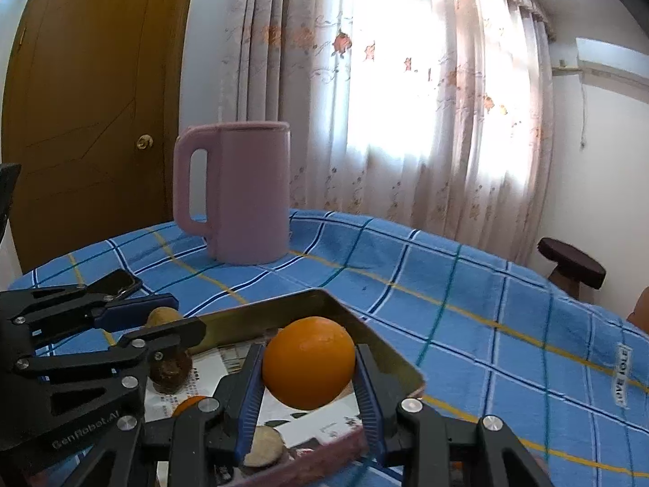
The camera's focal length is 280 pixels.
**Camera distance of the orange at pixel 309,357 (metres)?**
0.099 m, roughly.

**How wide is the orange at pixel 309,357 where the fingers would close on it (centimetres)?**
That'd be about 3.8 cm.

